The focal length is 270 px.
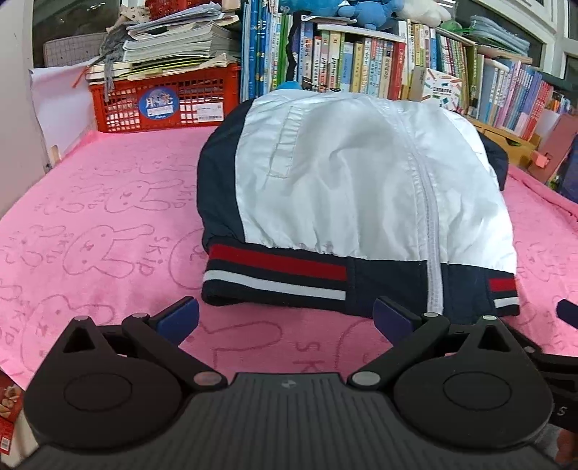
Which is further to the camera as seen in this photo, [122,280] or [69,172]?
[69,172]

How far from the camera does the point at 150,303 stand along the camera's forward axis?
0.181 meters

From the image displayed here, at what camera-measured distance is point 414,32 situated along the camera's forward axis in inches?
17.89

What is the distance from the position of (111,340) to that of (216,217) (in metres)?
0.151

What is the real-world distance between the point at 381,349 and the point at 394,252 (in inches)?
3.16

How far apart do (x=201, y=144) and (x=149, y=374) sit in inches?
17.63

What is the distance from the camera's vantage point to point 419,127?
299 mm

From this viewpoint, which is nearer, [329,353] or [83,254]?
[329,353]

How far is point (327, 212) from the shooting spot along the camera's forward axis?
0.217 metres

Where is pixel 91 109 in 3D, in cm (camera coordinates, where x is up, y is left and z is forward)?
(29.9, 47.3, 46.6)

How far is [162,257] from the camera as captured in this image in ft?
0.717

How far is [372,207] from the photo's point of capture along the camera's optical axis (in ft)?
0.718

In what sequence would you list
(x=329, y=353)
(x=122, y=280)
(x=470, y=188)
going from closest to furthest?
1. (x=329, y=353)
2. (x=122, y=280)
3. (x=470, y=188)

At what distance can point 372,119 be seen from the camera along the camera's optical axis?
0.898ft

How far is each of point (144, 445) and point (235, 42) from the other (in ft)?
2.058

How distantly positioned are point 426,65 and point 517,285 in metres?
0.557

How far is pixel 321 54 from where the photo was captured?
19.22 inches

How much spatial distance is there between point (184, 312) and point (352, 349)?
4.33 inches

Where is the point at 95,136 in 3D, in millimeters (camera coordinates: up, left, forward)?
(230, 452, 481)

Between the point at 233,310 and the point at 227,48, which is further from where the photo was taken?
the point at 227,48

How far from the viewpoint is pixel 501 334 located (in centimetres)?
6.6

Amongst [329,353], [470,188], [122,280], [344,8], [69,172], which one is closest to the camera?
[329,353]

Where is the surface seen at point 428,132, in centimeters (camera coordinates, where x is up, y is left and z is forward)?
(12.9, -17.7, 29.1)
